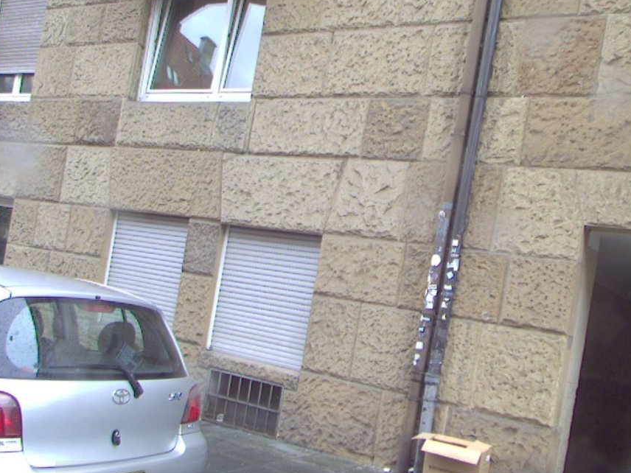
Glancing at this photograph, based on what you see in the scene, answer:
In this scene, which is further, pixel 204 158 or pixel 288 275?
pixel 204 158

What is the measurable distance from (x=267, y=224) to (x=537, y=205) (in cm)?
297

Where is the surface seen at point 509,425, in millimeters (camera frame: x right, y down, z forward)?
(1703, 1585, 6150)

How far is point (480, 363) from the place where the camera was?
21.0ft

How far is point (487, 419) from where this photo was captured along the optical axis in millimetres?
6280

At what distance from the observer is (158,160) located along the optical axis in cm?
914

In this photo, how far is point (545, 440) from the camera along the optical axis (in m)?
5.94

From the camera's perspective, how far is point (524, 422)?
6118 millimetres

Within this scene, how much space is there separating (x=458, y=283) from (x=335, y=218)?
5.05ft

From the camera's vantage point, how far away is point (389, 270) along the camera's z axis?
23.1 feet

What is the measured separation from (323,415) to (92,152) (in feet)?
15.8

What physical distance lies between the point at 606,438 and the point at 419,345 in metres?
5.52

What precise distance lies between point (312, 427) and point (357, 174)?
2511mm

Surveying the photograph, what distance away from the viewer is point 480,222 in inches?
261

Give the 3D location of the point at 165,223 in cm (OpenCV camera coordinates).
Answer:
(-182, -13, 909)

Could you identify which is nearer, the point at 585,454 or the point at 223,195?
the point at 223,195

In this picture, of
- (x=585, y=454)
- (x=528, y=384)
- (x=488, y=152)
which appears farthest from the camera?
(x=585, y=454)

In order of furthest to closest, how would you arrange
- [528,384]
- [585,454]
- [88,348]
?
[585,454] > [528,384] > [88,348]

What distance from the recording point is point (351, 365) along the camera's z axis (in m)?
7.15

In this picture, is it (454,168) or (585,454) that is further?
(585,454)

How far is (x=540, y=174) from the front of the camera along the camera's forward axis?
6.38 metres

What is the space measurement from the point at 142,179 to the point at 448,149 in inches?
161

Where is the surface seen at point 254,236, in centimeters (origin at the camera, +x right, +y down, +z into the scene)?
(-67, 2, 825)
